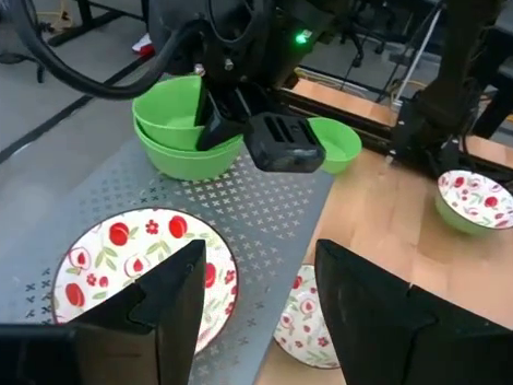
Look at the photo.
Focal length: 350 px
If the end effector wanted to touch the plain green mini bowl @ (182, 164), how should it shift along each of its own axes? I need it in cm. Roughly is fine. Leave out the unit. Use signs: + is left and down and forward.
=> (6, 3, 23)
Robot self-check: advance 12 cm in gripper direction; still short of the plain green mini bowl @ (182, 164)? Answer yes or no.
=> Yes.
